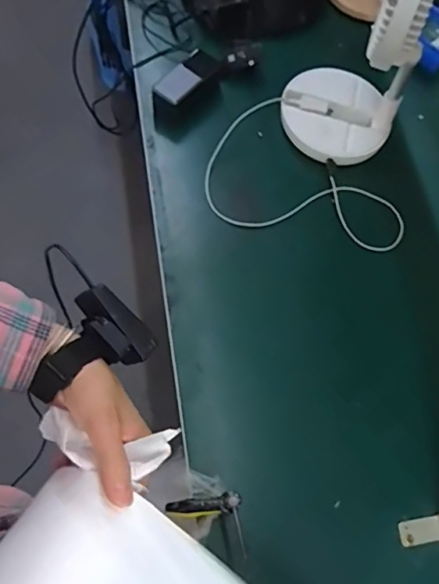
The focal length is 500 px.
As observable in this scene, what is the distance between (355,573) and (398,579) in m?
0.06

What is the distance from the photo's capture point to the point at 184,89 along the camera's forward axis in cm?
84.9

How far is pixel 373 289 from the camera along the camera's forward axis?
76.3 cm

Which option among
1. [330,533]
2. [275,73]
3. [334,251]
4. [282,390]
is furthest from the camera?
[275,73]

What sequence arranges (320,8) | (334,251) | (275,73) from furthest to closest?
(320,8) → (275,73) → (334,251)

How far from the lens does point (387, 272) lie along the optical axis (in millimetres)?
779

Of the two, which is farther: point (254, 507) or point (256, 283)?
point (256, 283)

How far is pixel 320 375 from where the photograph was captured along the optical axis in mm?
712

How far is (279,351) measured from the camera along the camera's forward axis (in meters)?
0.73

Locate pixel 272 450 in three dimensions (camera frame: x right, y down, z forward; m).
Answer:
(0.074, 0.224, 0.683)

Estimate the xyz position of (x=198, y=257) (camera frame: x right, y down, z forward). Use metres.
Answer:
(-0.030, -0.052, 0.795)

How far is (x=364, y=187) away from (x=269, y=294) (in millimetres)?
264

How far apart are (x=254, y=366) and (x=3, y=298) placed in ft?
1.37

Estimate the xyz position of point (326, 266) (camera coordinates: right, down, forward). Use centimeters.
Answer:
(17.2, -3.9, 78.7)

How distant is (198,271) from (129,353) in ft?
1.27

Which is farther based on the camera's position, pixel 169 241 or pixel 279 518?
pixel 169 241

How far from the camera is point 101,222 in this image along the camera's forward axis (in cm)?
159.0

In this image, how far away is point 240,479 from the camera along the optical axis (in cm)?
66.6

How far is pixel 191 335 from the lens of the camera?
742 millimetres

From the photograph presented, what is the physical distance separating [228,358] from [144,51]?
1.942 ft

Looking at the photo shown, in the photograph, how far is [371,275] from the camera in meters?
0.78

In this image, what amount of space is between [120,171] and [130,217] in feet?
0.45

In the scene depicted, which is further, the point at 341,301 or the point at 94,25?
the point at 94,25
